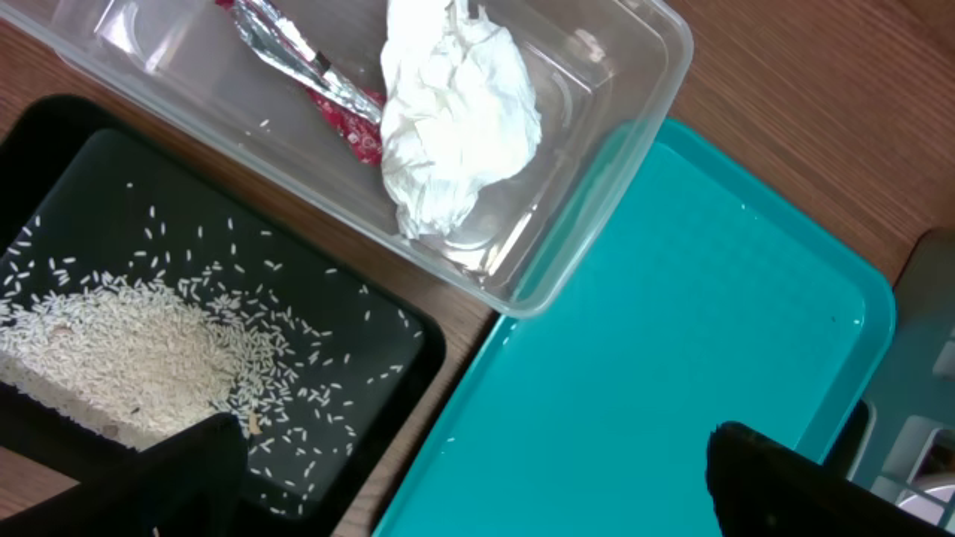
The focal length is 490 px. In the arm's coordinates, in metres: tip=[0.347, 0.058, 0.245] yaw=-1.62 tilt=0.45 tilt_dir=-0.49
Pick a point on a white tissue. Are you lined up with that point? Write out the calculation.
White tissue: pixel (463, 118)
Spot straight below the gripper: (404, 301)
Gap right in the image ≈ 0.031 m
Gap up in the image ≈ 0.116 m
Image right, in the arm's axes = (cos(yaw), sin(yaw)) = (cos(-1.62), sin(-1.62)) = (-0.049, -0.999)
Image up, in the arm's axes = (-sin(yaw), cos(yaw)) = (0.999, -0.049)
Move = gap right * image right + gap up * image up = 0.031 * (-0.049, -0.999) + 0.116 * (0.999, -0.049) = (0.114, -0.037) m
Target = tip + move = (0.347, 0.058) + (0.114, -0.037) = (0.461, 0.021) m
Length of the move = sqrt(0.114^2 + (-0.037)^2) = 0.120 m
Lined up (within 0.02 m)? 0.120 >= 0.02, so no
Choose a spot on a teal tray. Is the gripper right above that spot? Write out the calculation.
Teal tray: pixel (718, 321)
Spot straight below the gripper: (404, 301)
Gap right in the image ≈ 0.250 m
Gap up in the image ≈ -0.020 m
Image right, in the arm's axes = (cos(yaw), sin(yaw)) = (cos(-1.62), sin(-1.62)) = (-0.049, -0.999)
Image up, in the arm's axes = (-sin(yaw), cos(yaw)) = (0.999, -0.049)
Move = gap right * image right + gap up * image up = 0.250 * (-0.049, -0.999) + (-0.020) * (0.999, -0.049) = (-0.032, -0.249) m
Target = tip + move = (0.347, 0.058) + (-0.032, -0.249) = (0.315, -0.191) m
Length of the move = sqrt((-0.032)^2 + (-0.249)^2) = 0.251 m
Lined up (within 0.02 m)? 0.251 >= 0.02, so no
